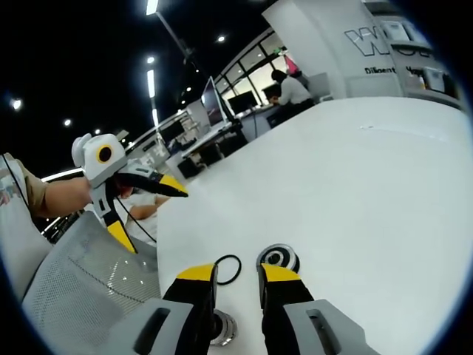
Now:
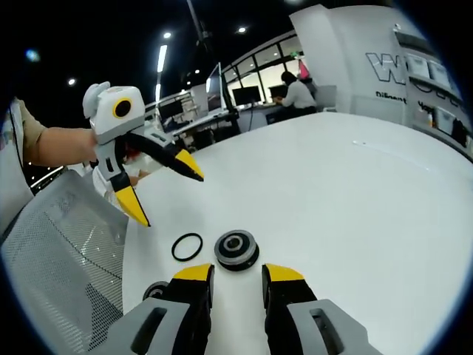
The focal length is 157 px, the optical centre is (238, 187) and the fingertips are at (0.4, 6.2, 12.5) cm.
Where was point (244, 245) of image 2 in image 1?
[285, 259]
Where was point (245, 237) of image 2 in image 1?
[285, 250]
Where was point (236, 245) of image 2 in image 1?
[278, 261]
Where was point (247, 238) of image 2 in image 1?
[287, 252]
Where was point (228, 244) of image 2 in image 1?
[269, 260]
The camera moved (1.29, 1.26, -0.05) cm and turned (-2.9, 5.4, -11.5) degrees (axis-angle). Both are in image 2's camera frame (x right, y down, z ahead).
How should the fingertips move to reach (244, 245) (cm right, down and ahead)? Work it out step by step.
Match in image 1: (285, 259)
Lens distortion: too large to triangulate
Estimated depth ≈ 14.2 cm
Right of the camera ≈ 0.6 cm
Down from the camera ≈ 5.5 cm
Offset = (right, down, depth) − fingertips = (0.6, 5.5, 14.2) − (0.4, 6.2, 12.5) = (0.2, -0.7, 1.7) cm
Between the fingers? no
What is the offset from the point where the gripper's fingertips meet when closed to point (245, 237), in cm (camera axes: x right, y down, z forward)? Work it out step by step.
Match in image 1: (285, 250)
Lens distortion: too large to triangulate
Estimated depth ≈ 15.1 cm
Right of the camera = (x − centre x) × depth / focal length = (245 − 238) × 15.1 / 157 = 0.7 cm
Down from the camera = (y − centre y) × depth / focal length = (237 − 187) × 15.1 / 157 = 4.8 cm
Offset = (right, down, depth) − fingertips = (0.7, 4.8, 15.1) − (0.4, 6.2, 12.5) = (0.3, -1.4, 2.6) cm
Between the fingers? no
